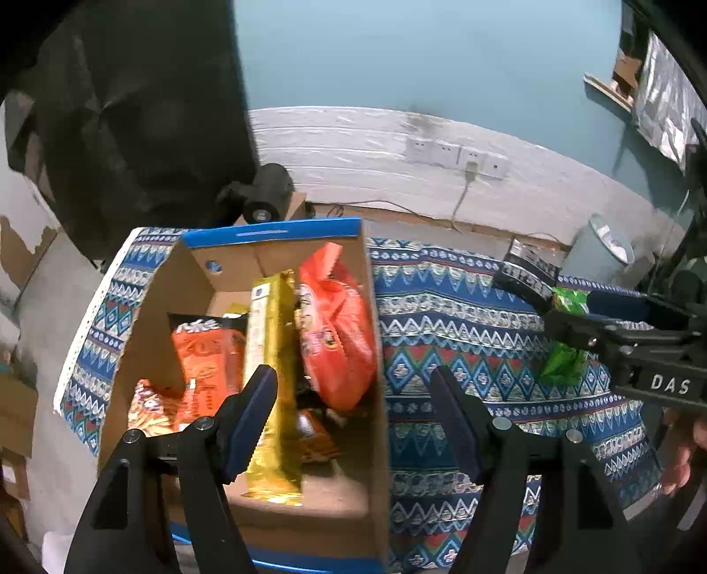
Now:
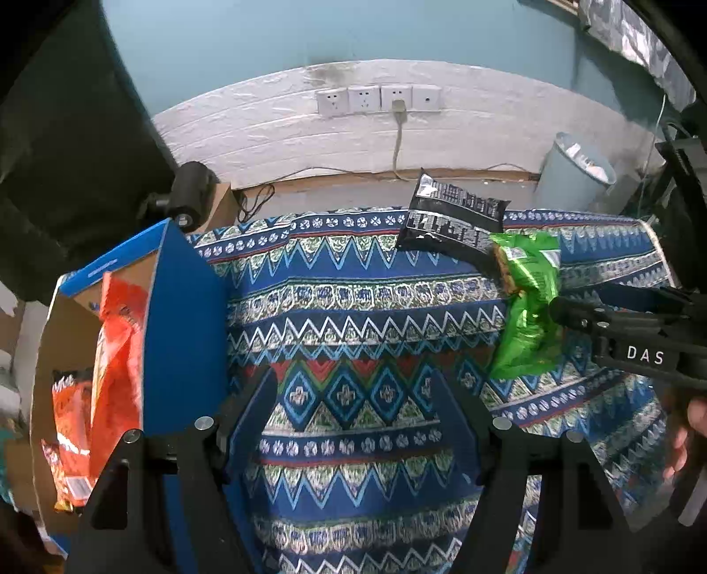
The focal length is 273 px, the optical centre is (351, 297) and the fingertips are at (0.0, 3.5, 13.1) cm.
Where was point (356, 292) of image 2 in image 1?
[466, 309]
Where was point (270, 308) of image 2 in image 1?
[407, 307]
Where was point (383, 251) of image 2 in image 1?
[482, 285]
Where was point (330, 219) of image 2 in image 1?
[450, 254]
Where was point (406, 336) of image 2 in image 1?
[494, 344]
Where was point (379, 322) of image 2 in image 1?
[479, 331]
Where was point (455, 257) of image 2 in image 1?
[523, 299]
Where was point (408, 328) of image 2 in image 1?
[495, 339]
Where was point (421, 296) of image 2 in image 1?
[502, 320]
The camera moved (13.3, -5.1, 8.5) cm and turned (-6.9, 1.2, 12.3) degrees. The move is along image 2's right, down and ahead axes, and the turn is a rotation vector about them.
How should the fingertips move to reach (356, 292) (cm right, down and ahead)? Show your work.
Same point in image 1: (466, 309)
Lens distortion: too large to triangulate
Estimated depth ≈ 24.6 cm
Right of the camera = (x - centre x) * depth / focal length = (356 - 351) * 24.6 / 273 = 0.5 cm
Down from the camera = (y - centre y) * depth / focal length = (292 - 297) * 24.6 / 273 = -0.5 cm
Offset = (right, down, depth) - fingertips = (0.5, -0.5, 24.6) - (0.0, 3.5, 13.1) = (0.5, -4.0, 11.5) cm
Between the fingers? no
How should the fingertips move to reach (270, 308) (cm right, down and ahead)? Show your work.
Same point in image 1: (407, 307)
Lens distortion: small
With the camera's turn undone = (407, 307) rotated by (6.9, -1.2, -12.3) degrees = (399, 263)
Parallax in x = 399 - 270 = 129 px
Pixels from centre = 399 - 351 = 48 px
Depth = (focal length * move right - pixels from centre * move ahead) / parallax = (273 * 13.3 - 48 * 8.5) / 129 = (3630.9 - 408) / 129 = 3222.9 / 129 = 25.0 cm
Right of the camera ≈ -7.7 cm
Down from the camera ≈ 1.1 cm
Offset = (right, down, depth) - fingertips = (-7.7, 1.1, 25.0) - (0.0, 3.5, 13.1) = (-7.7, -2.4, 11.9) cm
Between the fingers? no
